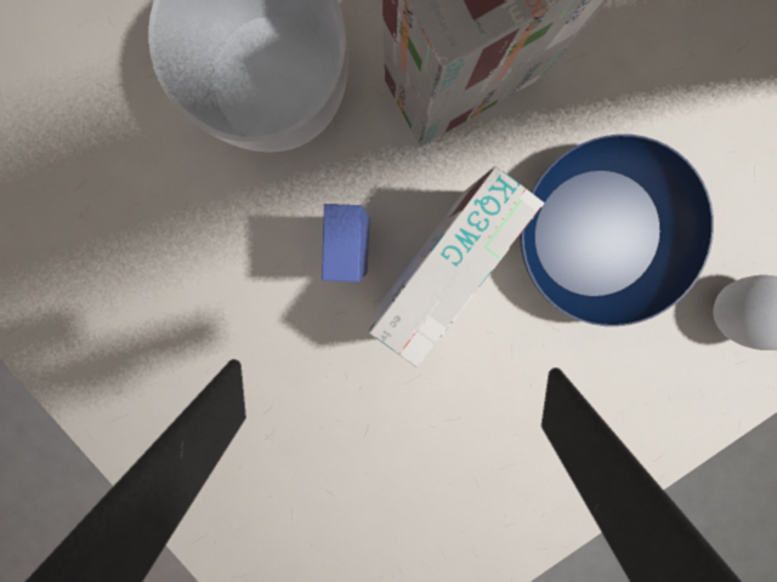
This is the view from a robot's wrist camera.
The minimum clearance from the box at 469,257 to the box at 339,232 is 0.023 metres.
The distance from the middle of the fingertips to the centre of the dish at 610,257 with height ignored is 0.173 metres.
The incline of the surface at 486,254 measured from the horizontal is 0 deg.
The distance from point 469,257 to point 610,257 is 0.160 metres.
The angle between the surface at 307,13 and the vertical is 19 deg.
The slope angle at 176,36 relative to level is 85 deg.
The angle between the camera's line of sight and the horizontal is 84 deg.
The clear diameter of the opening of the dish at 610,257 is 0.136 metres.
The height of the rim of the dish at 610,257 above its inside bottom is 0.029 metres.
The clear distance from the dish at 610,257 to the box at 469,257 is 0.009 metres.
